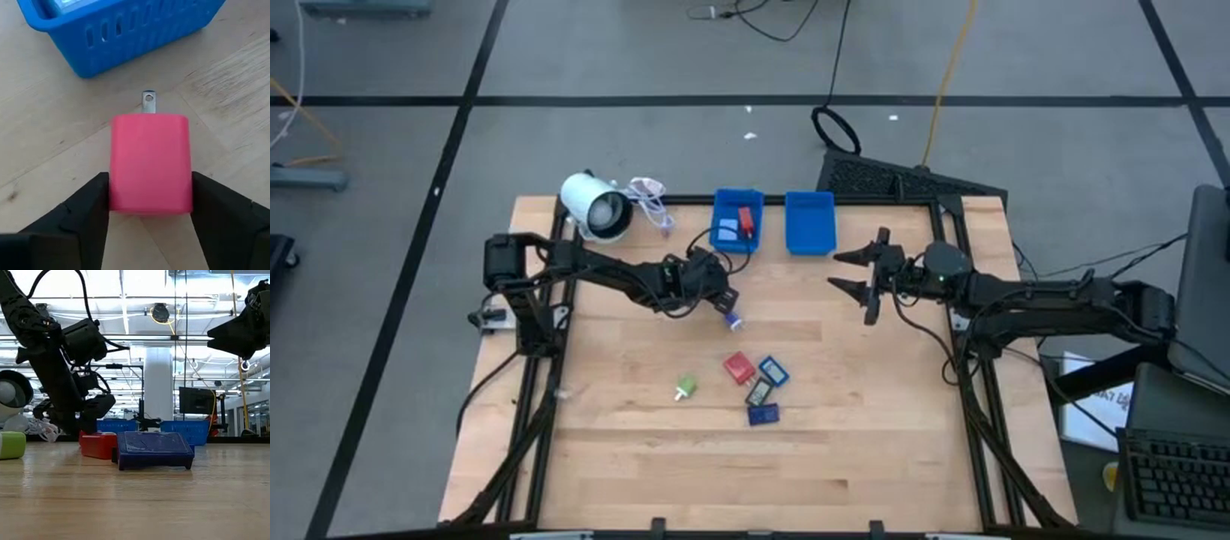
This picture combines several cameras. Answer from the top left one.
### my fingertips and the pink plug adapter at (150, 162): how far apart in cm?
2.1cm.

